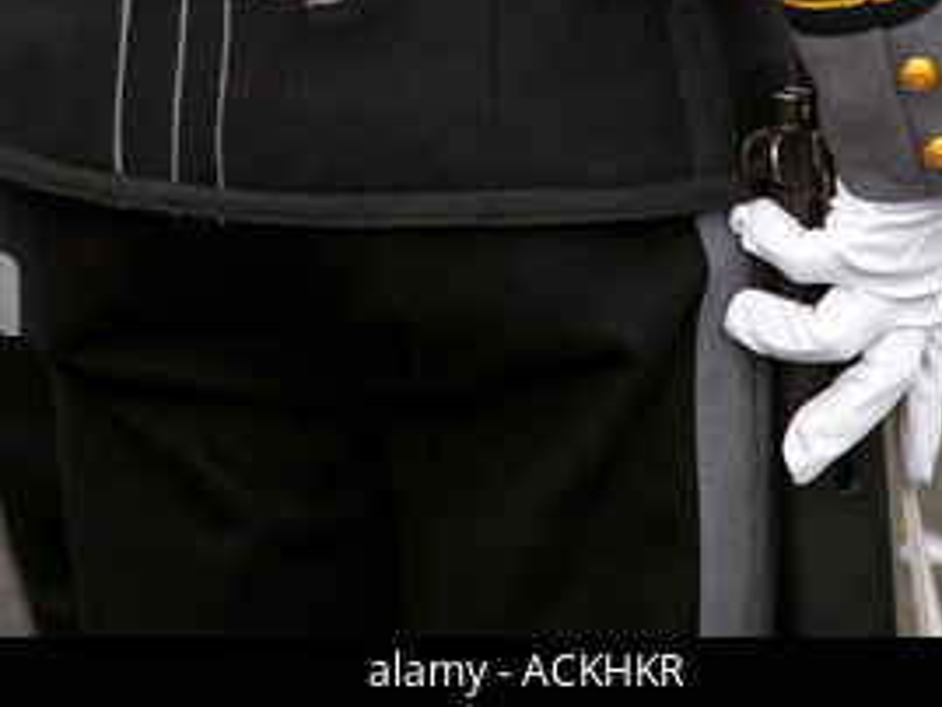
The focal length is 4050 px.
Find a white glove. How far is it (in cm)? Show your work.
Pixel: (859, 320)
Endpoints: (838, 183), (908, 481)
Apparent span = √((908 − 838)² + (481 − 183)²) = 306 px
Physical span ≈ 16.7 cm
Depth = focal length × physical span ÷ apparent span = 4050 × 16.7 ÷ 306 = 221.0 cm
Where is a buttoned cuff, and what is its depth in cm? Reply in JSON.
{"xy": [929, 92], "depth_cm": 218.4}
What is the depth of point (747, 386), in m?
2.244
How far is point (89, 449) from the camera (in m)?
2.359
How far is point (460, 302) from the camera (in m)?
2.200
